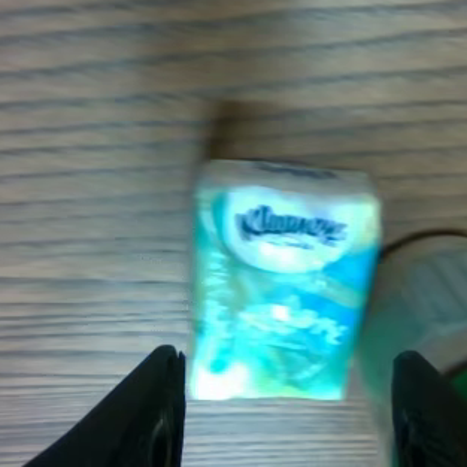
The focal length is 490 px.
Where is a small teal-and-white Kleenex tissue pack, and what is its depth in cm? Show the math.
Location: (287, 230)
Edge pixels: (194, 279), (369, 284)
Span in pixels = √((369 - 194)² + (284 - 279)²) = 175 px
Real span ≈ 4.9 cm
Distance from the camera = focal length · real span / span in pixels = 490 · 4.9 / 175 = 13.7 cm
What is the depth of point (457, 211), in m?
0.169
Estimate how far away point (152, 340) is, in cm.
17.5
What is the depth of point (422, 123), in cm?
15.5
